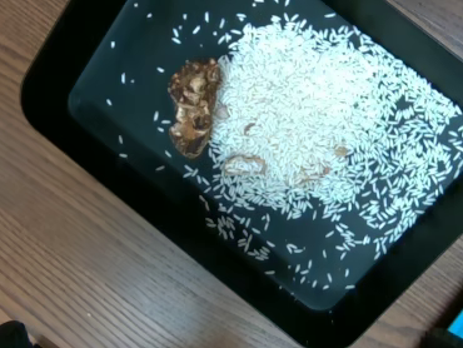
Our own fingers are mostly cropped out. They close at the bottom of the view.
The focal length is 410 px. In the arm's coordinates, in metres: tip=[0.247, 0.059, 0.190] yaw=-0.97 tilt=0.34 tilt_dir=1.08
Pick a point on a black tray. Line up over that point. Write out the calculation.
Black tray: pixel (327, 318)
Spot straight below the gripper: (270, 209)
Offset right in the picture ≈ 0.042 m
Offset up in the picture ≈ -0.076 m
Picture right, in the arm's axes = (cos(yaw), sin(yaw)) = (cos(-0.97), sin(-0.97)) = (0.565, -0.825)
Picture up, in the arm's axes = (-sin(yaw), cos(yaw)) = (0.825, 0.565)
Move = offset right · picture right + offset up · picture up = 0.042 · (0.565, -0.825) + (-0.076) · (0.825, 0.565) = (-0.039, -0.078) m
Goal = tip + move = (0.247, 0.059) + (-0.039, -0.078) = (0.208, -0.019) m
Length of the move = √((-0.039)² + (-0.078)²) = 0.087 m
Lined up to begin with (within 0.02 m)? 0.087 ≥ 0.02, so no
